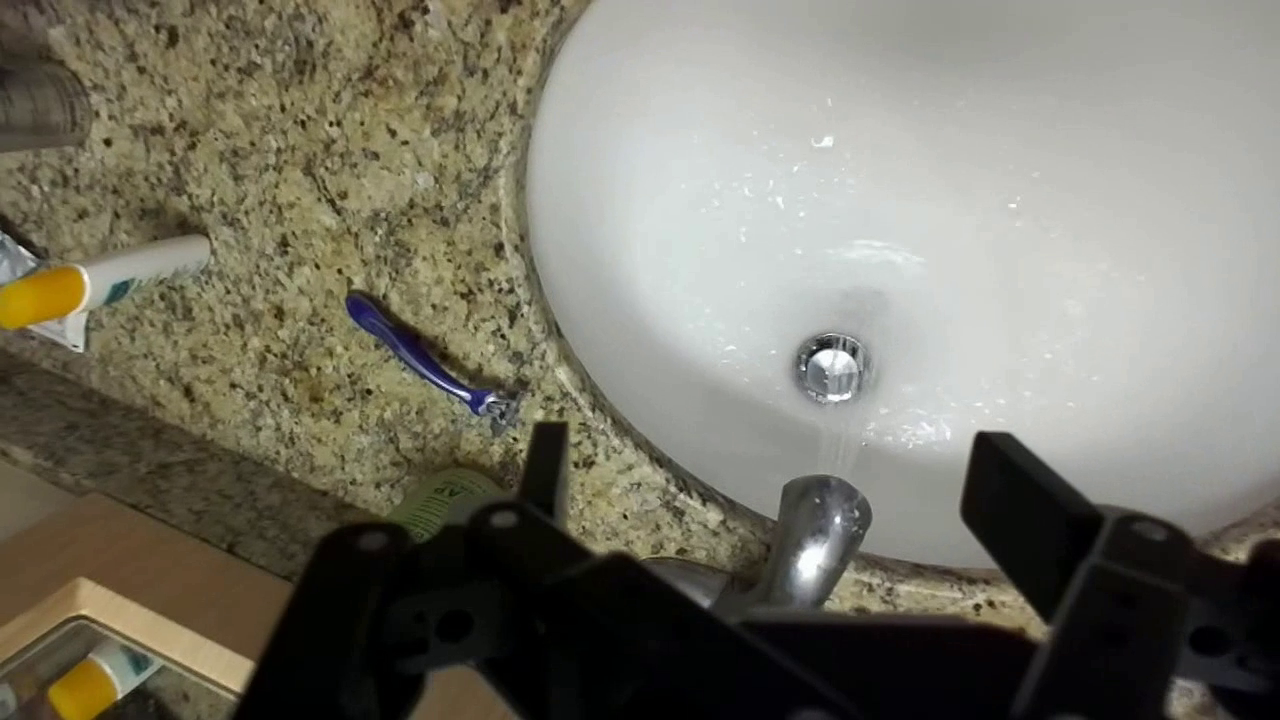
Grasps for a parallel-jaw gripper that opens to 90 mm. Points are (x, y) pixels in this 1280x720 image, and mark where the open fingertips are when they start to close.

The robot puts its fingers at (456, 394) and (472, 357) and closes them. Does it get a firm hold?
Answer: Yes

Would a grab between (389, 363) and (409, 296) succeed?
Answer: Yes

